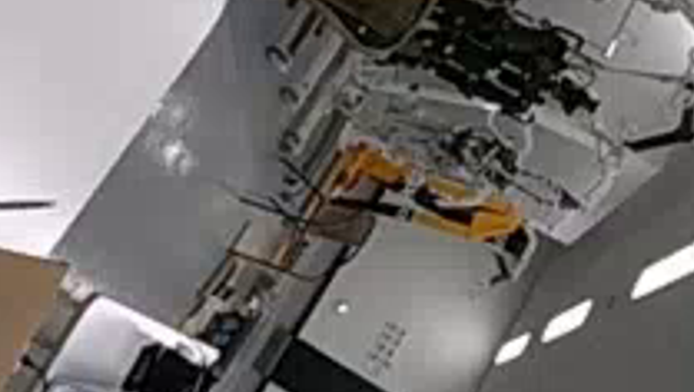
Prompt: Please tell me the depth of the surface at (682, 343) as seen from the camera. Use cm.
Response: I'd say 498.0 centimeters.

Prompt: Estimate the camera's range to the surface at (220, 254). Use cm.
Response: Estimated at 455.0 centimeters.

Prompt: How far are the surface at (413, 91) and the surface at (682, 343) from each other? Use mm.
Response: My estimate is 2352 millimeters.

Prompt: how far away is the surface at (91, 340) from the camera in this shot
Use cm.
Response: 112.7 centimeters from the camera.

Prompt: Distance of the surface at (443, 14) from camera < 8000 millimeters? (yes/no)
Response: yes

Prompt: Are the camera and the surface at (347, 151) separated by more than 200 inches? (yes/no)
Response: yes

